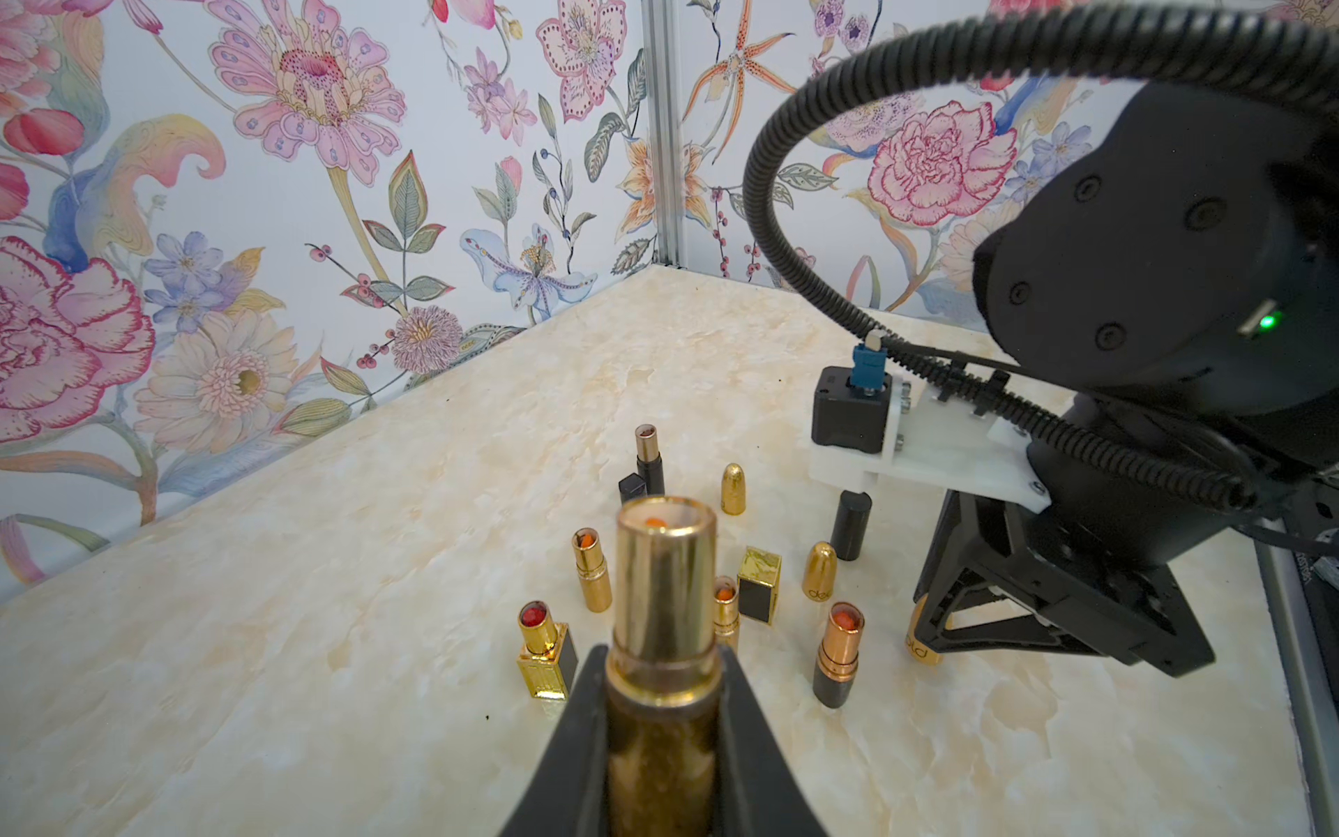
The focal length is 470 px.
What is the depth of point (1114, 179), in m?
0.107
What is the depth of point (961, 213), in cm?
59.2
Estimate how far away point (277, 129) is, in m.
0.430
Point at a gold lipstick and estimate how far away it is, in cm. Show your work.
Position in the image: (662, 664)
Opposite edges: (606, 666), (720, 666)
Apparent span = 720 - 606 = 114 px
Actual span ≈ 1.8 cm
Distance from the camera = focal length × actual span / apparent span = 470 × 1.8 / 114 = 7.4 cm
